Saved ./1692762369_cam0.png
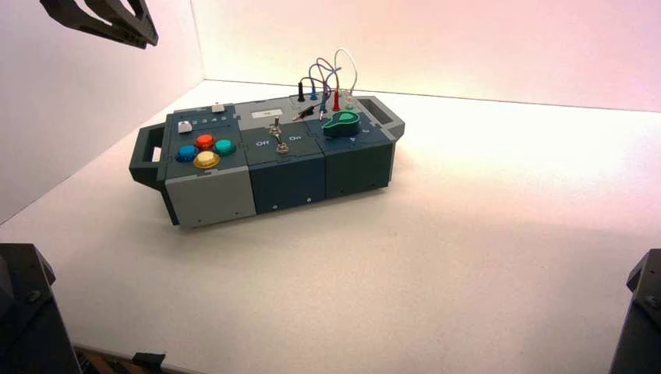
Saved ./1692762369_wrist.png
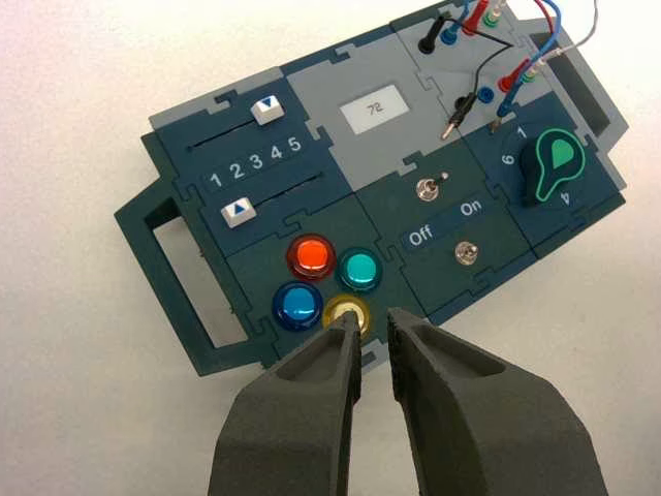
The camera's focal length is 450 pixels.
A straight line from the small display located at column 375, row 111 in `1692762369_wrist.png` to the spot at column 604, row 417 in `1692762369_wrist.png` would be 34.5 centimetres long.
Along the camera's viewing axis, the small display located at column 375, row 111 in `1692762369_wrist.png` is 33.1 centimetres out.
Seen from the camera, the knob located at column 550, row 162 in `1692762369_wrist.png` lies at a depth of 32.3 centimetres.
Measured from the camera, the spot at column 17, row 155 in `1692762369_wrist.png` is 36.7 centimetres away.
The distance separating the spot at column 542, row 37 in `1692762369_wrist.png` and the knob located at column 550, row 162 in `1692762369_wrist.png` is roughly 13.4 centimetres.
